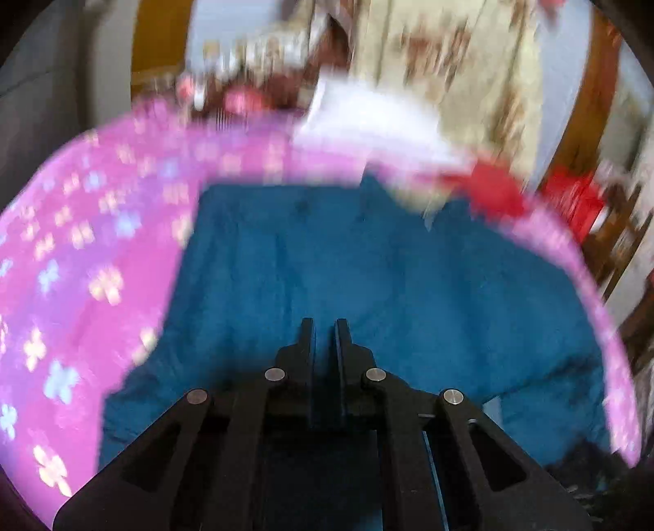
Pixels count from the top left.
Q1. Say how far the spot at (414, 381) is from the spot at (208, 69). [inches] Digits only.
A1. 35

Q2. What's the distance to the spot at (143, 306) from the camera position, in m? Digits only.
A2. 0.17

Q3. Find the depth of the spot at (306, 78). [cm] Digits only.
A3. 64

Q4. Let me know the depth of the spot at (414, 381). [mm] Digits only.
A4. 123

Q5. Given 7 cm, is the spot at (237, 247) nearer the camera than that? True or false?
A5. false

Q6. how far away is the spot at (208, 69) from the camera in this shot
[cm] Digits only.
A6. 54

